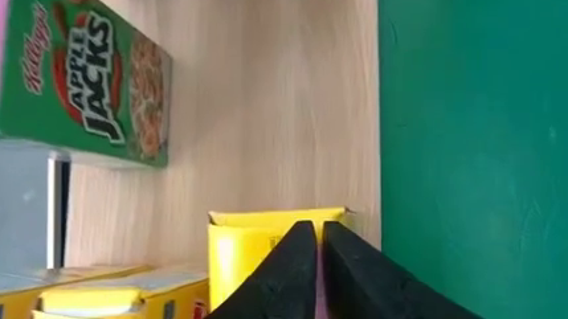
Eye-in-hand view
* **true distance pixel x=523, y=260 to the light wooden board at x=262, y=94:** 18.2 centimetres
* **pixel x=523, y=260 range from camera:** 25.2 centimetres
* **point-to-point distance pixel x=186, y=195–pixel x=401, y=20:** 18.0 centimetres
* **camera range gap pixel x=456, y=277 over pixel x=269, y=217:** 14.0 centimetres
